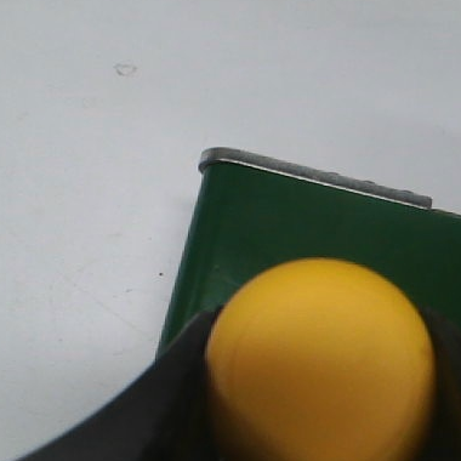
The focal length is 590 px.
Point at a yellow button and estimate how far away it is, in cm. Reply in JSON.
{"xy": [320, 349], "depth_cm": 10.2}
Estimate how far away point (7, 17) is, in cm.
27.4
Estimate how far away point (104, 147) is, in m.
0.265
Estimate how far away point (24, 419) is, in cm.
22.6
